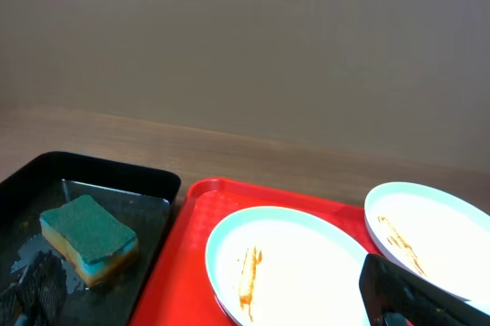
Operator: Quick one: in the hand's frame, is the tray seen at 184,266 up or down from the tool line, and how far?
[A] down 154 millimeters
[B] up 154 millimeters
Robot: A
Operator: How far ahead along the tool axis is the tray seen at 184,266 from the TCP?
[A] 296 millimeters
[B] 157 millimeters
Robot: B
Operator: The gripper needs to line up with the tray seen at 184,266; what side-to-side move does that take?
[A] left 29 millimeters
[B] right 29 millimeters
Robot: A
